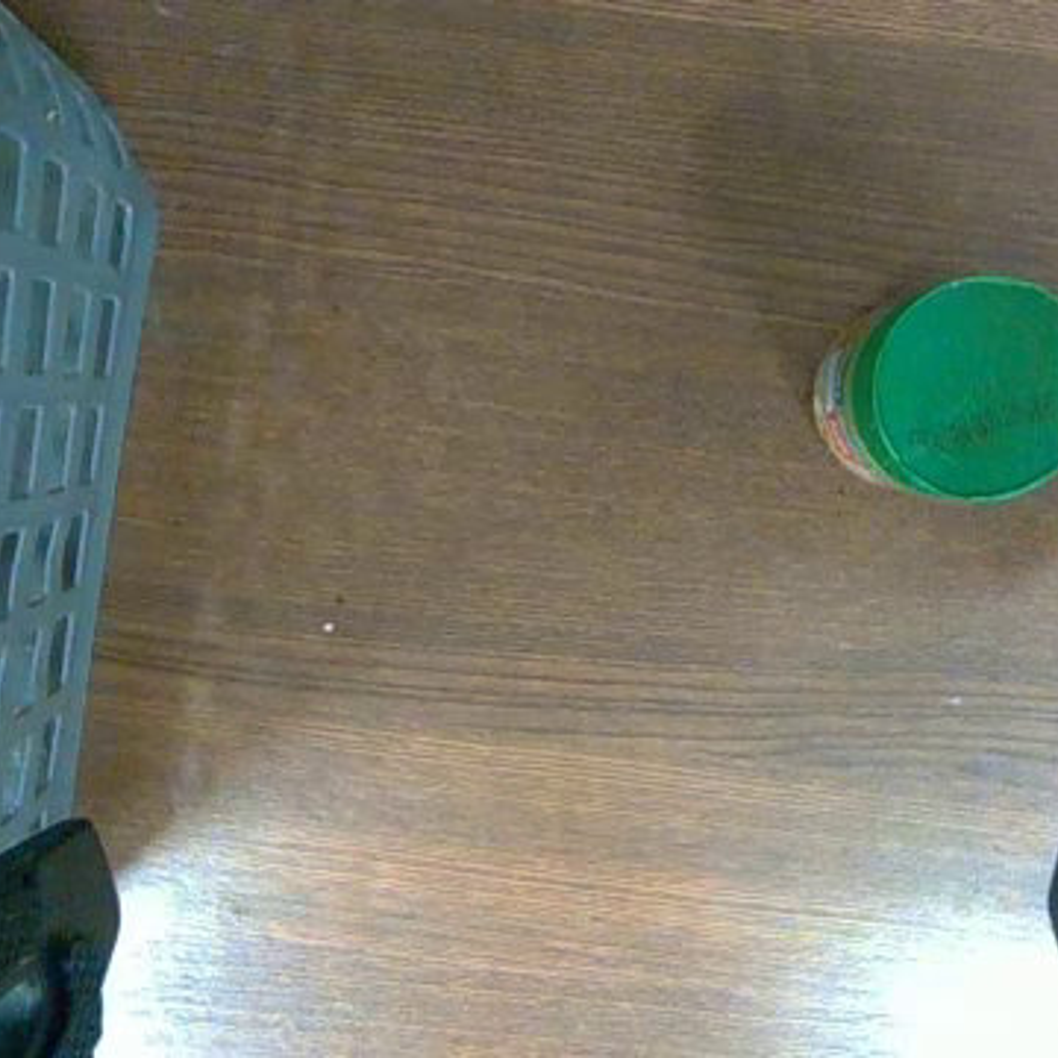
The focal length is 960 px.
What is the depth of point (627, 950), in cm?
38.4
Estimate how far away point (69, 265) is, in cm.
29.1
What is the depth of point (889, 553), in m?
0.366
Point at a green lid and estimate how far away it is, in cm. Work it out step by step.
Location: (977, 377)
Edges: (939, 290), (1009, 499)
Span in the image = √((1009 - 939)² + (499 - 290)²) = 220 px
Actual span ≈ 6.4 cm
Depth = focal length · actual span / span in the image = 960 · 6.4 / 220 = 27.9 cm
